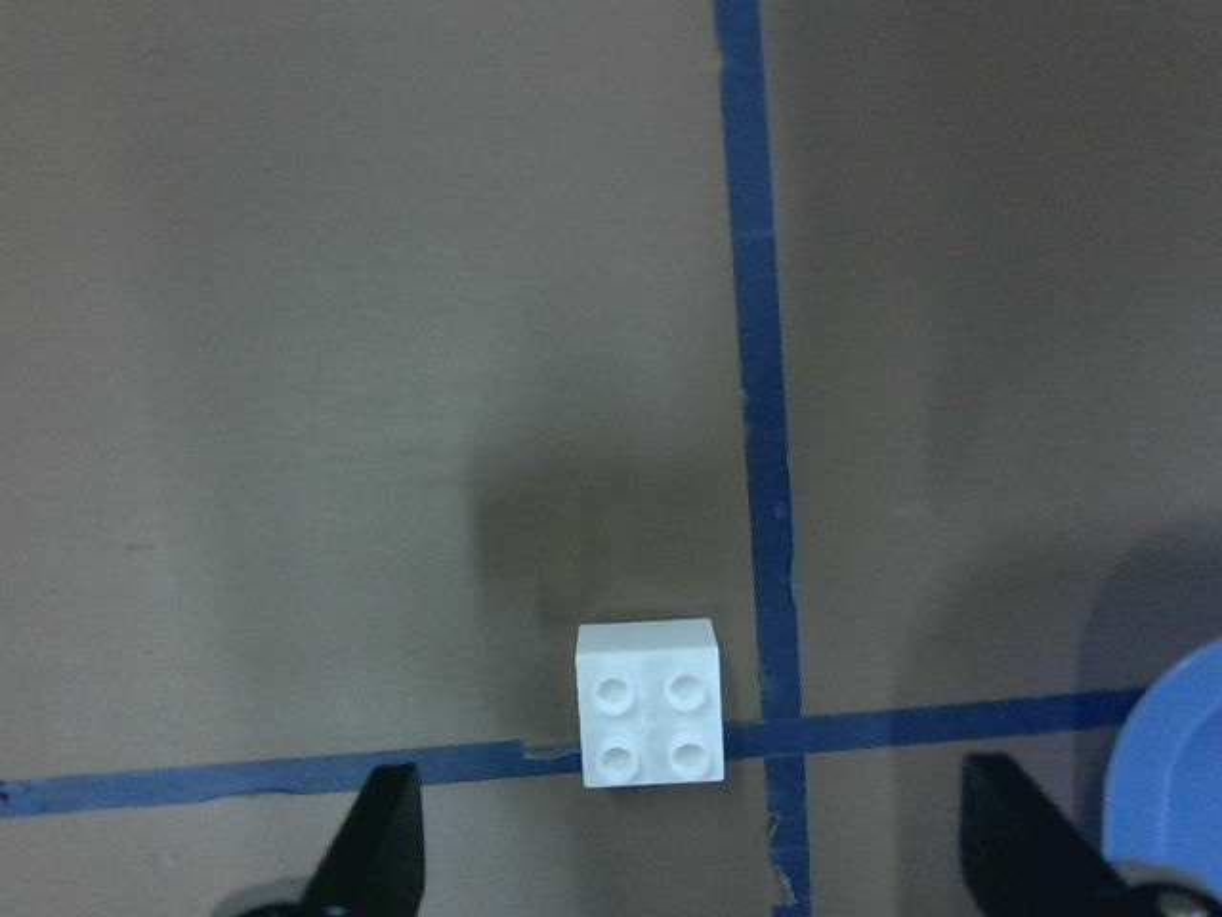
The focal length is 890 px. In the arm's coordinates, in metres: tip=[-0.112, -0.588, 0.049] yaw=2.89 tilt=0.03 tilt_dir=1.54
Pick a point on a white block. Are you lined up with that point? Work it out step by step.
White block: at (646, 673)
Where the gripper would land: (672, 700)
Error right in the picture ≈ -0.006 m
Error up in the picture ≈ 0.006 m
Picture right, in the arm's axes = (cos(yaw), sin(yaw)) = (cos(2.89), sin(2.89)) = (-0.969, 0.249)
Picture up, in the arm's axes = (-sin(yaw), cos(yaw)) = (-0.249, -0.969)
Move = error right × picture right + error up × picture up = -0.006 × (-0.969, 0.249) + 0.006 × (-0.249, -0.969) = (0.004, -0.007) m
Target = tip + move = (-0.112, -0.588) + (0.004, -0.007) = (-0.108, -0.595) m
Length of the move = √(0.004² + (-0.007)²) = 0.008 m
Lined up (within 0.02 m)? 0.008 < 0.02, so yes
